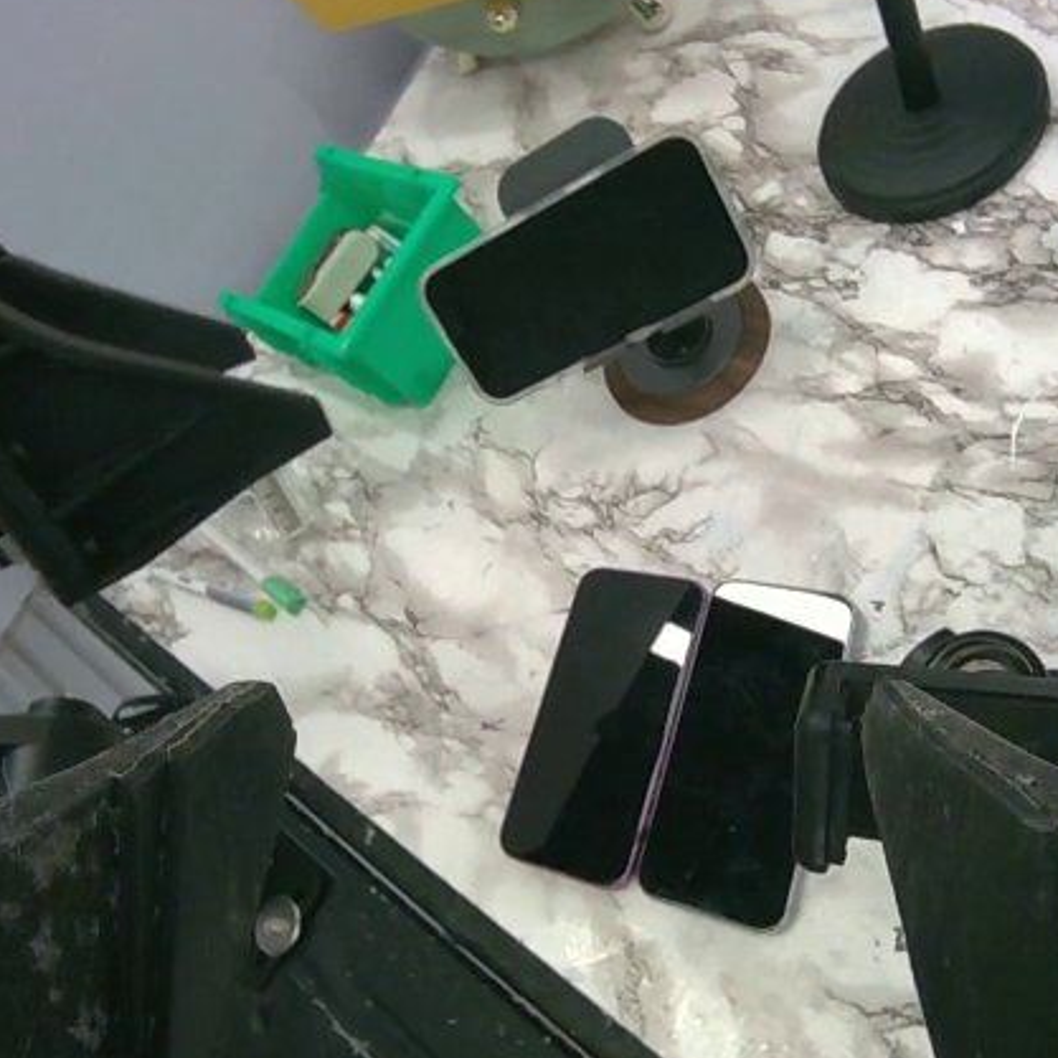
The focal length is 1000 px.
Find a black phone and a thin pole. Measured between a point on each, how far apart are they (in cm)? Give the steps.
Black phone: pixel (627, 252), depth ≈ 44.8 cm
Thin pole: pixel (914, 95), depth ≈ 48.1 cm
Gap in the image plane ≈ 16.6 cm
Depth gap = 48.1 - 44.8 = 3.3 cm
Straight-line distance = √(gap in the image plane² + depth gap²) = √(16.6² + 3.3²) = 16.9 cm
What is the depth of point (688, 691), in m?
0.45
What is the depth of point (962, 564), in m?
0.42
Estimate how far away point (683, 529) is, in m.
0.49
